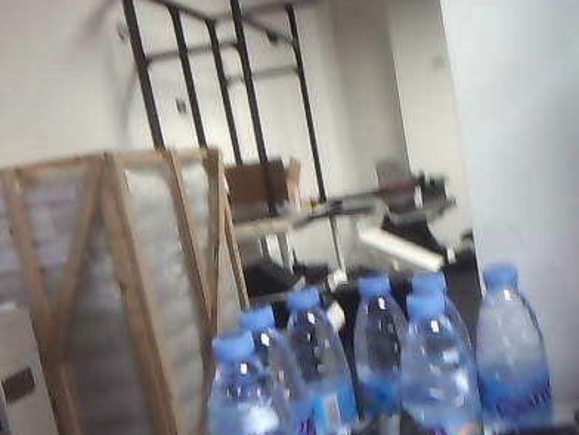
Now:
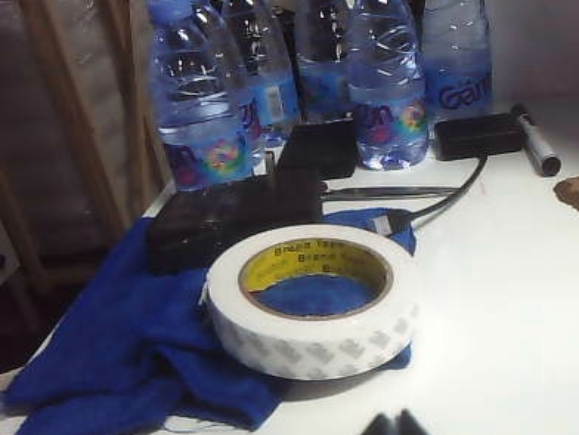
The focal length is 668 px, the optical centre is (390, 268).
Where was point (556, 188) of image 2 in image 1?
out of view
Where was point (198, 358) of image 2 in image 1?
out of view
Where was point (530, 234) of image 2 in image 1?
out of view
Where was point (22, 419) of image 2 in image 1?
out of view
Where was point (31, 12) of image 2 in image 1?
[129, 292]
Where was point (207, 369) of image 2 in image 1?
out of view
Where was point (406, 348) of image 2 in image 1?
out of view
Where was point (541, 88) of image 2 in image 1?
out of view
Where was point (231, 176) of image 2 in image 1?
out of view
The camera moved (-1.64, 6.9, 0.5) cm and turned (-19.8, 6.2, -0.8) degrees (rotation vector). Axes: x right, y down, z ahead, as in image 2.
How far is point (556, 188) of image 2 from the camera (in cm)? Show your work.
Match in image 1: out of view, so can't triangulate
Estimated depth ≈ 52.3 cm
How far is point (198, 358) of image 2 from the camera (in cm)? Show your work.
Match in image 1: out of view, so can't triangulate
Estimated depth ≈ 35.5 cm
